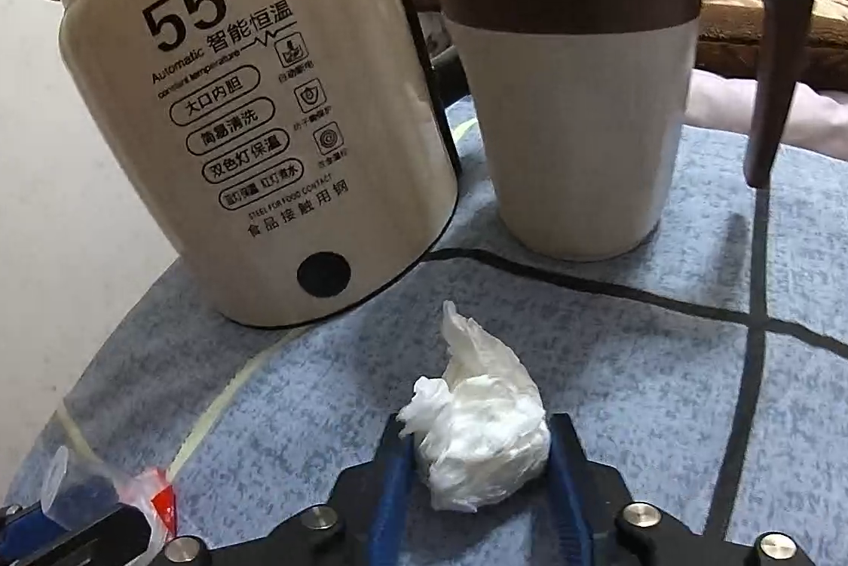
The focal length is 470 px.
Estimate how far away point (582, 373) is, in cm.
13.9
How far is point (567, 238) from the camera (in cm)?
16.4
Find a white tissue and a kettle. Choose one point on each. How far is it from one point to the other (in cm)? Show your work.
White tissue: at (476, 420), depth ~ 10.3 cm
Kettle: at (245, 53), depth ~ 10.7 cm
Offset across the image ~ 11.9 cm
Depth offset = 10.7 - 10.3 = 0.4 cm
Distance = sqrt(offset across the image**2 + depth offset**2) = sqrt(11.9**2 + 0.4**2) = 11.9 cm
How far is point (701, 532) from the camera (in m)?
0.099
